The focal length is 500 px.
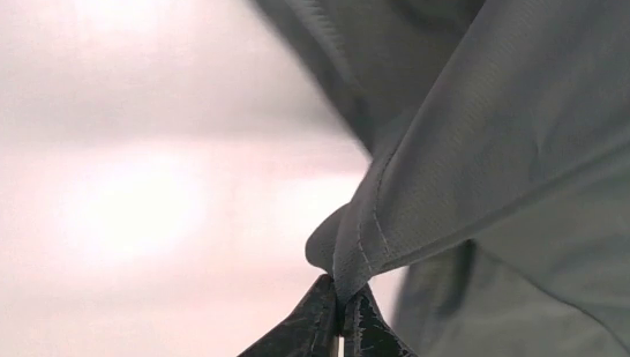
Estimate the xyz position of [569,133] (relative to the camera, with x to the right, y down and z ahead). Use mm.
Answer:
(112, -20, 208)

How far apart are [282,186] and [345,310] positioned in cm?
11.2

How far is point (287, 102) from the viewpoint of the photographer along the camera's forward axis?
0.21m

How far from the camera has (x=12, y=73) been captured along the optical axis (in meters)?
0.20

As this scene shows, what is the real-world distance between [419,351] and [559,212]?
0.10 meters

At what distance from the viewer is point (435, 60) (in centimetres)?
20.8

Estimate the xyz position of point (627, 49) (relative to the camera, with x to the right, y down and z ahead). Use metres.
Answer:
(0.134, -0.056, 0.201)

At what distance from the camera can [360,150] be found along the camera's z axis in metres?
0.22

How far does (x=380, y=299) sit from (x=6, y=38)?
0.616 feet

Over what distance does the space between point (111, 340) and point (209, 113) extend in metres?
0.12

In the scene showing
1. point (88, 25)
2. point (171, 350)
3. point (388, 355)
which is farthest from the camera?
point (171, 350)

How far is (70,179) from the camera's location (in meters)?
0.21

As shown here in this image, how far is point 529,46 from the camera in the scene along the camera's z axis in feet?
0.61

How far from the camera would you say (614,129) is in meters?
0.21

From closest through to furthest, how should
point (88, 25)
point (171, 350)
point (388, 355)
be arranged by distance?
point (388, 355) < point (88, 25) < point (171, 350)

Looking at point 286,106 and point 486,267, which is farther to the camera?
point 486,267

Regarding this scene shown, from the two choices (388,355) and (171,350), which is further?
(171,350)

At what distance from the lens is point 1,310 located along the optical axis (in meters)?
0.23

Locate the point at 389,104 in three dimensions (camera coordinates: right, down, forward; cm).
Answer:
(3.2, -3.2, 21.3)

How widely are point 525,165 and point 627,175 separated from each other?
0.08 meters

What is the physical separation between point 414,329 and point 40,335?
0.18 m

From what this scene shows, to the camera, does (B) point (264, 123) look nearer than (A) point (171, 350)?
Yes

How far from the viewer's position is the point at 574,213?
24.3 cm
